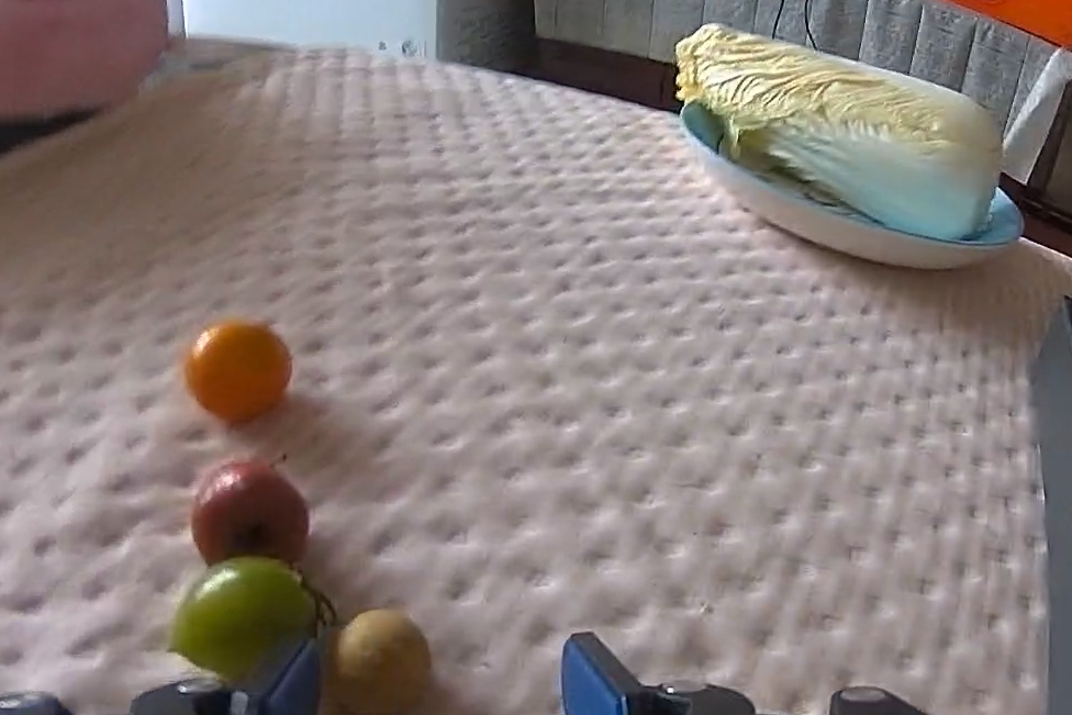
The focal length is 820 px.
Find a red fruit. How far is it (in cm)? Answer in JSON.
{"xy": [247, 507], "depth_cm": 19.3}
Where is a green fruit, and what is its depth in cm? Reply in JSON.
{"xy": [247, 607], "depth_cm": 17.2}
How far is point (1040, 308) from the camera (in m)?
0.339
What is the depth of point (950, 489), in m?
0.237
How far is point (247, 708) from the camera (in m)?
0.095
